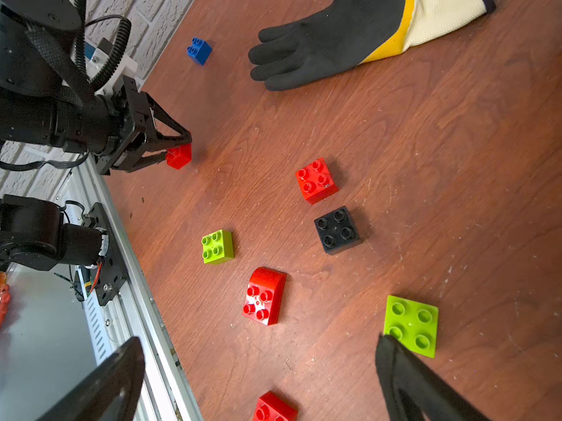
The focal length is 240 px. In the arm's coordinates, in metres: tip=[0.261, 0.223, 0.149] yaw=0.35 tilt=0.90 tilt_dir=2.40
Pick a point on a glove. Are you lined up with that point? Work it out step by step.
Glove: pixel (357, 32)
Going straight down, the gripper lands at: (343, 320)
Offset right in the picture ≈ 0.042 m
Offset up in the picture ≈ 0.265 m
Picture right, in the arm's axes = (cos(yaw), sin(yaw)) = (cos(0.35), sin(0.35)) = (0.939, 0.343)
Picture up, in the arm's axes = (-sin(yaw), cos(yaw)) = (-0.343, 0.939)
Move = offset right * picture right + offset up * picture up = 0.042 * (0.939, 0.343) + 0.265 * (-0.343, 0.939) = (-0.051, 0.263) m
New position = tip + move = (0.261, 0.223) + (-0.051, 0.263) = (0.210, 0.486) m
Distance to move = sqrt((-0.051)^2 + 0.263^2) = 0.268 m
Lined up (within 0.02 m)? 0.268 >= 0.02, so no
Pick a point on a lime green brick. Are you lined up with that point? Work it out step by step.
Lime green brick: pixel (409, 317)
Going straight down, the gripper lands at: (343, 320)
Offset right in the picture ≈ 0.051 m
Offset up in the picture ≈ 0.006 m
Picture right, in the arm's axes = (cos(yaw), sin(yaw)) = (cos(0.35), sin(0.35)) = (0.939, 0.343)
Picture up, in the arm's axes = (-sin(yaw), cos(yaw)) = (-0.343, 0.939)
Move = offset right * picture right + offset up * picture up = 0.051 * (0.939, 0.343) + 0.006 * (-0.343, 0.939) = (0.046, 0.023) m
New position = tip + move = (0.261, 0.223) + (0.046, 0.023) = (0.307, 0.246) m
Distance to move = sqrt(0.046^2 + 0.023^2) = 0.051 m
Lined up (within 0.02 m)? 0.051 >= 0.02, so no
